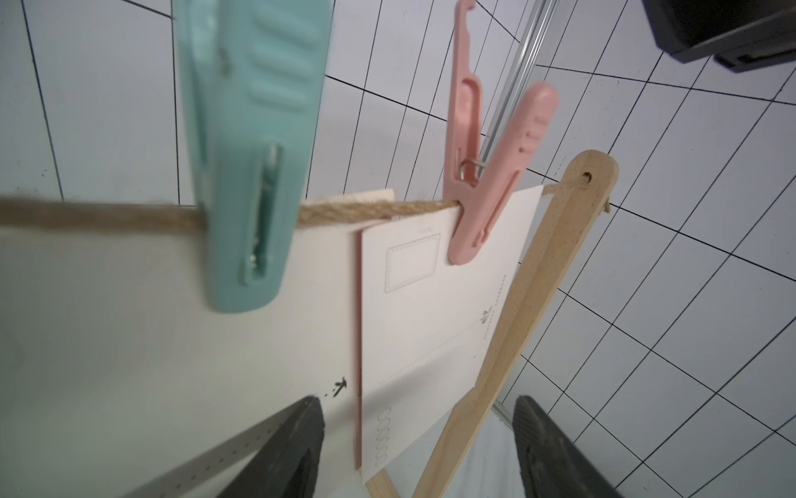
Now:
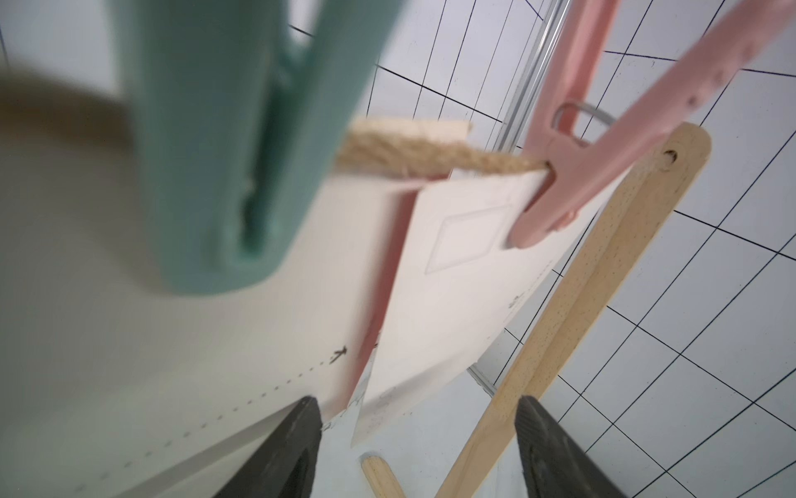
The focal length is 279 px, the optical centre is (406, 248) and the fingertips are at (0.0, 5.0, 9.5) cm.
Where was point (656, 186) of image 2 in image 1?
[578, 201]
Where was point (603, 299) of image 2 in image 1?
[545, 295]
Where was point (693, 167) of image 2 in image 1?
[603, 186]
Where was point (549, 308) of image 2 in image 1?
[506, 304]
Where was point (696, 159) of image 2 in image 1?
[605, 179]
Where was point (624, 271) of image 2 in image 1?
[560, 270]
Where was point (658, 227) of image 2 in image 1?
[581, 234]
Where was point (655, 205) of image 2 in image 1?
[578, 216]
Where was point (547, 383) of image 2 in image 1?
[506, 369]
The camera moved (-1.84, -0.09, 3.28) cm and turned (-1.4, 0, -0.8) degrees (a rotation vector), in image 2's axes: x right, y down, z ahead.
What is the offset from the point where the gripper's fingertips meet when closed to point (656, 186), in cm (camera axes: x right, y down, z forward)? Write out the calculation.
In image 1: (578, 201)
Lens distortion: small
With the camera's turn undone = (578, 201) rotated by (1.4, 0, 0.8) degrees = (579, 196)
Shift in x = 579 - 656 = -77 px
Pixels from centre = 579 - 406 = 173 px
Depth = (focal length * move right - pixels from centre * move ahead) / shift = (279 * (-1.84) - 173 * 3.28) / (-77) = (-513.36 - 567.44) / (-77) = -1080.8 / (-77) = 14.0 cm
Right of the camera = (x - centre x) * depth / focal length = (656 - 406) * 14.0 / 279 = 12.5 cm
Down from the camera = (y - centre y) * depth / focal length = (186 - 248) * 14.0 / 279 = -3.1 cm
From the fingertips = (right, down, depth) - fingertips = (12.5, -3.1, 14.0) - (0.0, 5.0, 9.5) = (12.5, -8.1, 4.5) cm
Is that point where the fingertips would close? no
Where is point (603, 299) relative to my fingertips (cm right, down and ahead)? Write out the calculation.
In image 1: (545, 295)
Lens distortion: small
With the camera's turn undone = (545, 295) rotated by (1.4, 0, 0.8) degrees = (544, 290)
Shift in x = 544 - 603 = -59 px
Pixels from centre = 544 - 406 = 138 px
Depth = (focal length * move right - pixels from centre * move ahead) / shift = (279 * (-1.84) - 138 * 3.28) / (-59) = (-513.36 - 452.64) / (-59) = -966 / (-59) = 16.4 cm
Right of the camera ≈ 11.6 cm
Down from the camera ≈ 2.8 cm
From the fingertips = (right, down, depth) - fingertips = (11.6, 2.8, 16.4) - (0.0, 5.0, 9.5) = (11.6, -2.2, 6.9) cm
Is that point where the fingertips would close? no
